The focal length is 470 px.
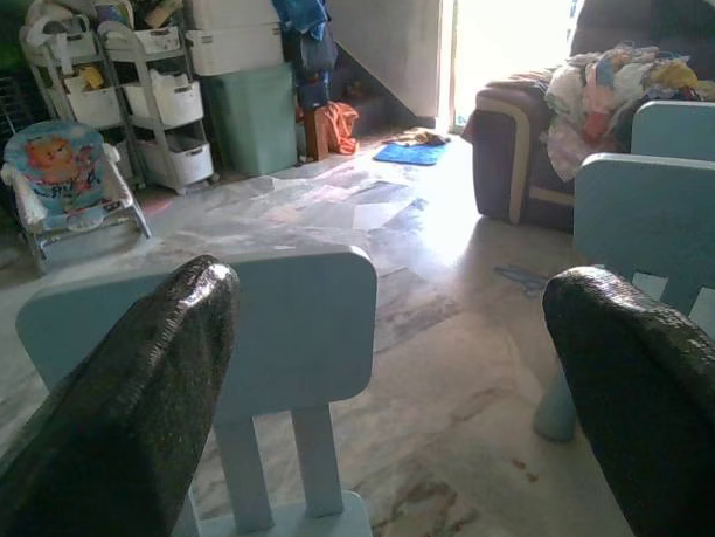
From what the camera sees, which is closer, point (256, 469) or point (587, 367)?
point (587, 367)

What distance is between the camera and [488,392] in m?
1.14

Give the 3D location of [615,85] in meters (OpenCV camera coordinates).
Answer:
(0.829, -0.586, 1.513)

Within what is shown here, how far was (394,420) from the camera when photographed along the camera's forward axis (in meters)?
1.09

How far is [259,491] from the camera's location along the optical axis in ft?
1.95

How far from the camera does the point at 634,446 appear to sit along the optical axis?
2.92 inches

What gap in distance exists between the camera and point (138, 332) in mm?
67

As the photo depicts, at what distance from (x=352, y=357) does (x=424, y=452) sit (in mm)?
569

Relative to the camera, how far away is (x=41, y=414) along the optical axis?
0.186 feet

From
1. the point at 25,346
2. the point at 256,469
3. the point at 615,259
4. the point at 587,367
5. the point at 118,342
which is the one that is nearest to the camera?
the point at 118,342

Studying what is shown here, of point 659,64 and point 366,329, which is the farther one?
point 659,64

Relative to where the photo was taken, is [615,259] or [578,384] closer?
[578,384]

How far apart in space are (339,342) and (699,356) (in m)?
0.48

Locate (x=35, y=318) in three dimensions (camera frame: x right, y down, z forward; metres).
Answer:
(-0.322, 0.050, 0.470)

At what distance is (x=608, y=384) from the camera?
0.08 metres

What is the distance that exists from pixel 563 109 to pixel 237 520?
1.57 meters

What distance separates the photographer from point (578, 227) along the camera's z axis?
2.574ft

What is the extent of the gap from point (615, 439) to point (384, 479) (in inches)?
38.52

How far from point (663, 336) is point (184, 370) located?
0.235 feet

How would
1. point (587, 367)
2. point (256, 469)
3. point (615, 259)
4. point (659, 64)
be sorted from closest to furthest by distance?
point (587, 367) → point (256, 469) → point (615, 259) → point (659, 64)

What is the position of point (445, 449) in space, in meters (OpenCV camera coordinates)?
(0.189, 0.387, 1.019)

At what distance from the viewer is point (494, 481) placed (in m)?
0.95

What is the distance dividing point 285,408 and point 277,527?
182 millimetres
